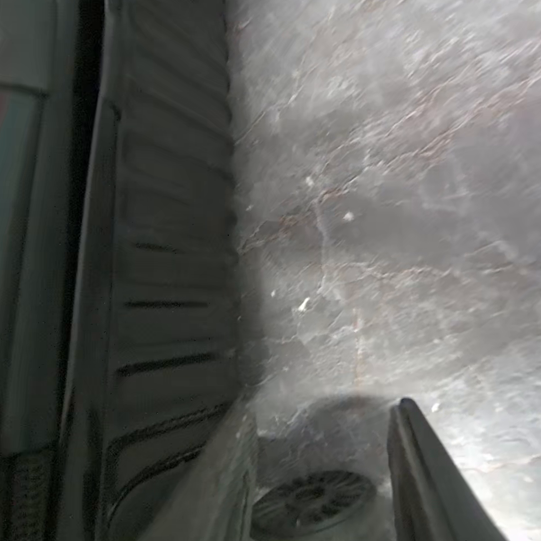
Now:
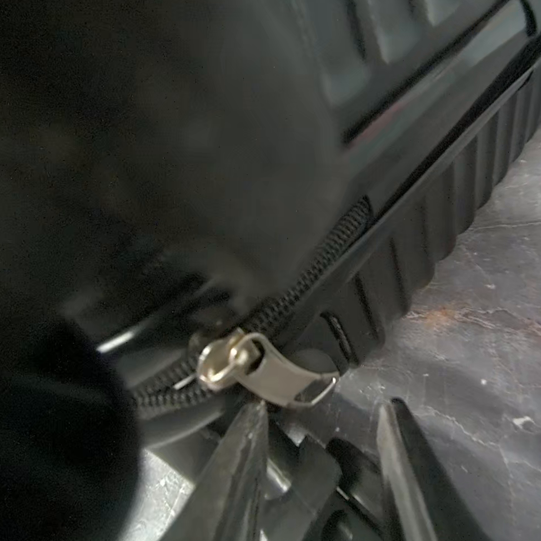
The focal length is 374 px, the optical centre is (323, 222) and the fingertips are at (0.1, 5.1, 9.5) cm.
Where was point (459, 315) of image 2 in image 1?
[240, 250]
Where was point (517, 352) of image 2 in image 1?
[284, 250]
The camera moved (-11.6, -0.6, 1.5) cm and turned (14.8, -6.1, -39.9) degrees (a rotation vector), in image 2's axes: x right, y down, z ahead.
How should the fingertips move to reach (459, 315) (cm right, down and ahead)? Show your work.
Match in image 1: (240, 250)
Lens distortion: small
Corrected for the turn = (240, 250) rotated by (-14.8, 6.1, 39.9) degrees = (245, 293)
Shift in x = 245 − 459 = -214 px
Pixels from centre = 245 − 323 = -78 px
Depth = (focal length × move right − pixels from centre × move ahead) ÷ shift = (374 × (-11.6) − (-78) × 1.5) ÷ (-214) = (-4338.4 − (-117)) ÷ (-214) = -4221.4 ÷ (-214) = 19.7 cm
Right of the camera ≈ 7.1 cm
Down from the camera ≈ 4.6 cm
From the fingertips = (right, down, depth) − fingertips = (7.1, 4.6, 19.7) − (0.1, 5.1, 9.5) = (7.0, -0.5, 10.2) cm
If I closed now, would that point be between the fingertips? no
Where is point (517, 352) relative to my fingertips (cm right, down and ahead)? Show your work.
Match in image 1: (284, 250)
Lens distortion: small
Corrected for the turn = (284, 250) rotated by (-14.8, 6.1, 39.9) degrees = (278, 323)
Shift in x = 278 − 517 = -239 px
Pixels from centre = 278 − 323 = -45 px
Depth = (focal length × move right − pixels from centre × move ahead) ÷ shift = (374 × (-11.6) − (-45) × 1.5) ÷ (-239) = (-4338.4 − (-67.5)) ÷ (-239) = -4270.9 ÷ (-239) = 17.9 cm
Right of the camera ≈ 9.3 cm
Down from the camera ≈ 5.8 cm
From the fingertips = (right, down, depth) − fingertips = (9.3, 5.8, 17.9) − (0.1, 5.1, 9.5) = (9.2, 0.7, 8.4) cm
If I closed now, would that point be between the fingertips? no
